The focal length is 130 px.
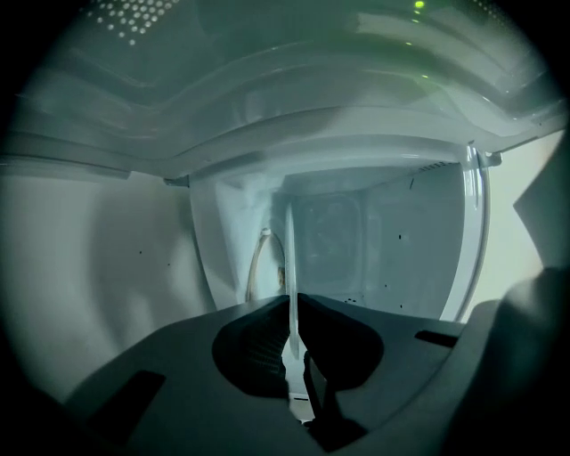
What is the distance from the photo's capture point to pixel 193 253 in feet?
0.391

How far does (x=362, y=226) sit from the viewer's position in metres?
0.298

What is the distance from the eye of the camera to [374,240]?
26.2cm

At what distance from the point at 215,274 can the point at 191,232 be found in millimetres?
49

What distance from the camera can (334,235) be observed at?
1.031ft

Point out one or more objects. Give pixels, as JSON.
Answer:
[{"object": "turntable plate", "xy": [289, 254]}, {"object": "roller ring", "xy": [257, 264]}]

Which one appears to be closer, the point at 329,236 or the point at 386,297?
the point at 386,297

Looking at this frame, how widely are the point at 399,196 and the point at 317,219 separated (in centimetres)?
17.8

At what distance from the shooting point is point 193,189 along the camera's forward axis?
0.312 feet

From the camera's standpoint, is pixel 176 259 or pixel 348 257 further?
pixel 348 257

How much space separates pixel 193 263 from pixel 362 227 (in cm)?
33.0

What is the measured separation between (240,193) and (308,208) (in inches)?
8.41

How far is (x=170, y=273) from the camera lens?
92mm

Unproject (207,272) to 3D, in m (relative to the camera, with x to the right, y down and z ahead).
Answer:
(-0.076, 0.043, 0.111)

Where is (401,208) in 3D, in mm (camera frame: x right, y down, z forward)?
(180, -28, 178)

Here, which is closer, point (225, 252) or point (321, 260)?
point (225, 252)

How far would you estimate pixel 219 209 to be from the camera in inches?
3.84

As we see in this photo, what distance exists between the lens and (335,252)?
1.048ft
